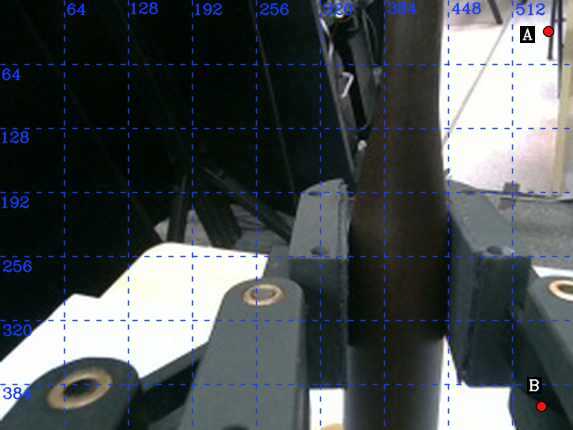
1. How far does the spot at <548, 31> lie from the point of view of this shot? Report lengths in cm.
Close to 243 centimetres.
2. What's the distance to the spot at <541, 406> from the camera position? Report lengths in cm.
That's 7 centimetres.
